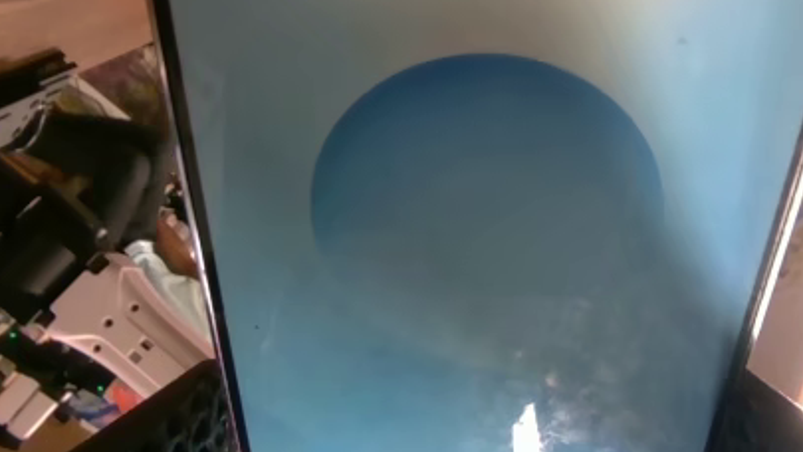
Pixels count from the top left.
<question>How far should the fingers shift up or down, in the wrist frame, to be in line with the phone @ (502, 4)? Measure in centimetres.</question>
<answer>5.8 centimetres up</answer>
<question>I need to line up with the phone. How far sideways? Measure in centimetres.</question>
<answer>0.4 centimetres right</answer>
